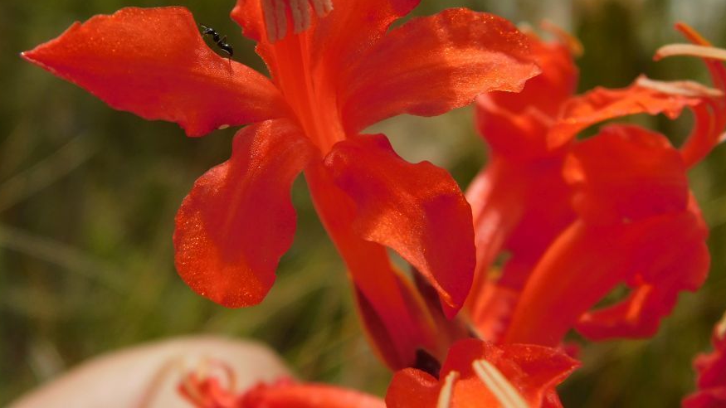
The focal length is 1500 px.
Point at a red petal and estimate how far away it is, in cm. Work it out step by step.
Location: (158, 70)
Endpoints: (26, 53), (283, 106)
Size in the image = √((283 - 26)² + (106 - 53)²) = 262 px
Physical size ≈ 2.3 cm
Distance from the camera = focal length · physical size / size in the image = 1500 · 2.3 / 262 = 13.2 cm
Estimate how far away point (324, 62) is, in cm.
13.8
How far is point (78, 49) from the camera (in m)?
0.13
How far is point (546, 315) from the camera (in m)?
0.15
